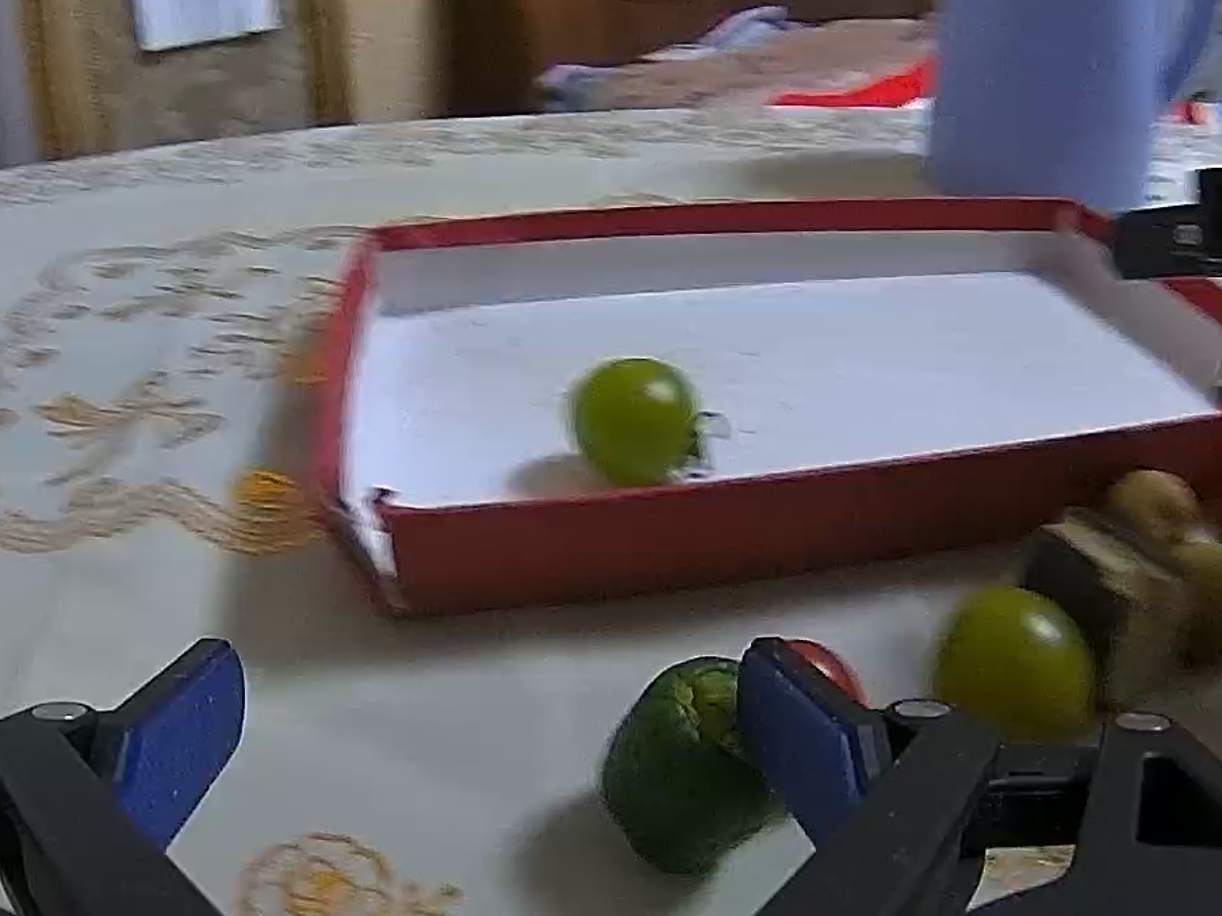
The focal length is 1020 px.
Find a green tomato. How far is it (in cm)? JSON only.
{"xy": [634, 413], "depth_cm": 26.2}
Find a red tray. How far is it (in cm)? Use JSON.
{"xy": [919, 371], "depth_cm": 33.1}
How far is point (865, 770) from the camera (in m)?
0.10
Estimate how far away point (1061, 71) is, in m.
0.47
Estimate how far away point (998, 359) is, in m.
0.34
